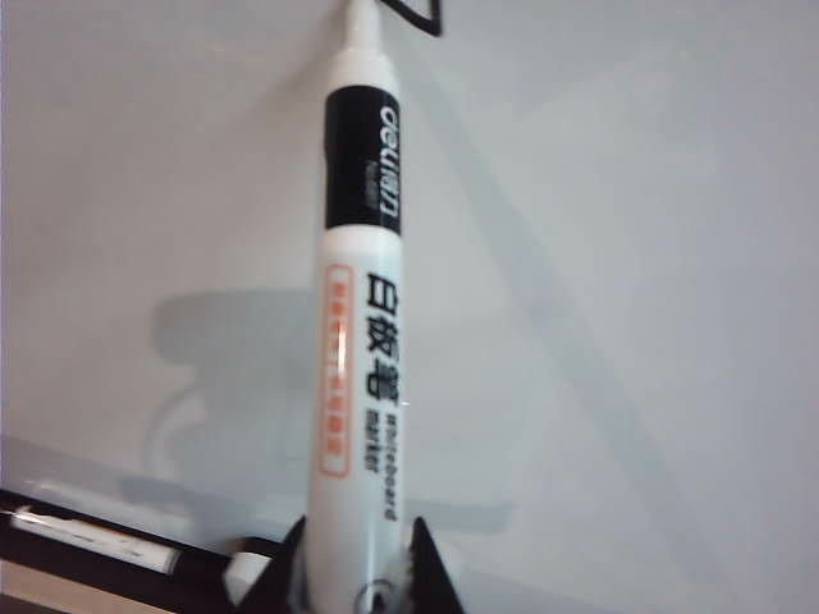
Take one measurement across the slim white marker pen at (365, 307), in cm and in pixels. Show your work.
True size ≈ 1.4 cm
Opposite edges: (321, 307), (401, 307)
Size in the image = 401 − 321 = 80 px
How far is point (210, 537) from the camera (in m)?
0.349
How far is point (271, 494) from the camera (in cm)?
29.4
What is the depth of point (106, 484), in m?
0.332
